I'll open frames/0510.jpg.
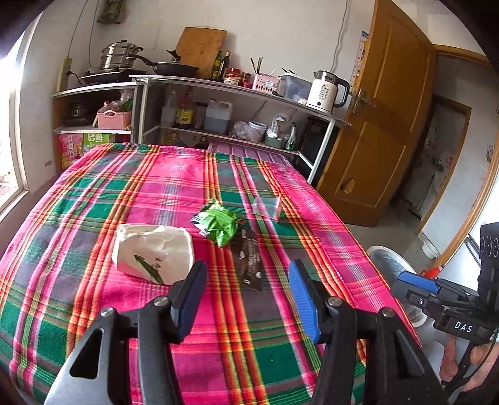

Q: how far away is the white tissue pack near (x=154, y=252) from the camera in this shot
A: 16.8 centimetres
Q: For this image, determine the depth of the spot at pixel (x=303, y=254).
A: 25.8 centimetres
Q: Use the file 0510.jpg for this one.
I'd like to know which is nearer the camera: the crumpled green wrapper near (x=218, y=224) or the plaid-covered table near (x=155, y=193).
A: The crumpled green wrapper
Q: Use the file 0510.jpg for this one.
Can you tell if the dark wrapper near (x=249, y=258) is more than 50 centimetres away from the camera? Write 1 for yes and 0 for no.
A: 0
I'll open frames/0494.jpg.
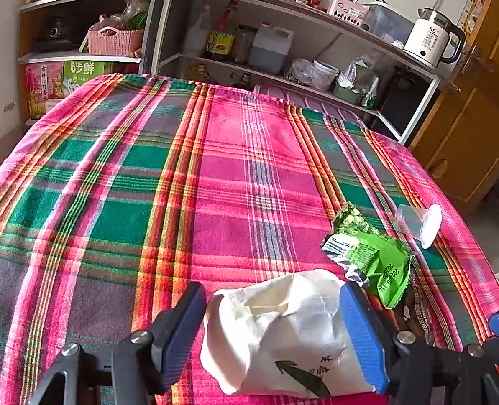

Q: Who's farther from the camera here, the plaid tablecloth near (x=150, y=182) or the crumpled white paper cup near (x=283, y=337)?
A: The plaid tablecloth
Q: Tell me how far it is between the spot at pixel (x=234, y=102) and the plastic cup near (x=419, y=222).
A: 28.6 centimetres
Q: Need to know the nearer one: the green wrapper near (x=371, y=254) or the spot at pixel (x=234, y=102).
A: The green wrapper near (x=371, y=254)
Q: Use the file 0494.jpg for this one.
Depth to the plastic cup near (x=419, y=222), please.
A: 21.5 centimetres
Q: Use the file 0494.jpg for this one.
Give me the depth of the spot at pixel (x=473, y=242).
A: 26.3 centimetres
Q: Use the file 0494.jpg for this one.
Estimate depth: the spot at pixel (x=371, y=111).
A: 109.3 centimetres
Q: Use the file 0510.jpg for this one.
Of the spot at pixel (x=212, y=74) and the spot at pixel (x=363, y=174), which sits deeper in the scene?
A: The spot at pixel (x=363, y=174)
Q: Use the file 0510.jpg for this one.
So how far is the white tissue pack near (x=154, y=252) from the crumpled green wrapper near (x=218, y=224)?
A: 8.8 centimetres
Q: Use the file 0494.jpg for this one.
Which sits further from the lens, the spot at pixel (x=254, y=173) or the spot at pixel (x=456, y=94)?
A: The spot at pixel (x=456, y=94)
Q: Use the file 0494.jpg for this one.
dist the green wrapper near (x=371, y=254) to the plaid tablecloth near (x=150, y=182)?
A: 17.0 centimetres
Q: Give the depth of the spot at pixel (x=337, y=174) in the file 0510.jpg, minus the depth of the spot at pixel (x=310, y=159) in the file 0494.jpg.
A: 87.5 centimetres
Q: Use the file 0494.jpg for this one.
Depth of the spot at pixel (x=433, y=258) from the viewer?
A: 21.2 centimetres
